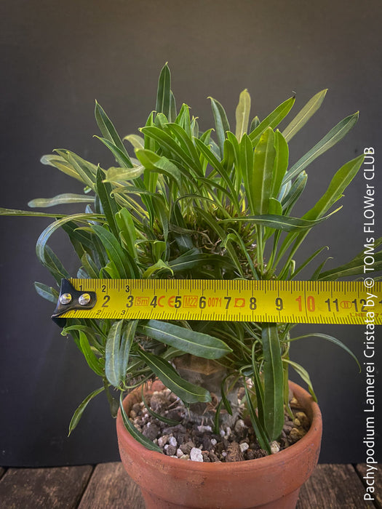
[request] So how long's the metal end hook of tape measure? In inches, please.
[reply] 0.8 inches
[request] Find the true width of the metal end hook of tape measure. In inches, please.
[reply] 0.5 inches
[request] Tell me the distance from the viewpoint to the green leaf near column 273, row 382. In inches, please.
[reply] 8.5 inches
[request] What depth would a depth sensor at the camera report for the clay pot rim? In inches, please.
[reply] 8.7 inches
